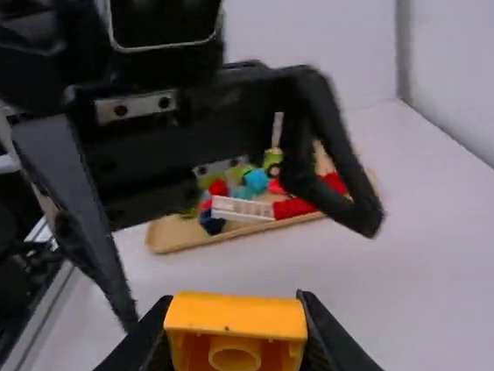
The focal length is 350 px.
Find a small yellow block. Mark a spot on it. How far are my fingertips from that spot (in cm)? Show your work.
Where the fingertips would meet: at (240, 312), depth: about 9.5 cm
Small yellow block: at (233, 344), depth: about 7.6 cm
Ahead = object depth - fingertip depth = 7.6 - 9.5 = -1.9 cm
Right of the fingertips: about -0.2 cm
Down from the fingertips: about 0.0 cm
Total distance = sqrt(ahead^2 + right^2 + down^2) = sqrt((-1.9)^2 + (-0.2)^2 + 0.0^2) = 1.9 cm
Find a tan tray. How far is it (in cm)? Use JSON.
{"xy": [171, 234], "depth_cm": 57.6}
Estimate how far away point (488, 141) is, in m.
0.559
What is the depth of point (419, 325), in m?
0.346
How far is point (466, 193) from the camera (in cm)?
49.1
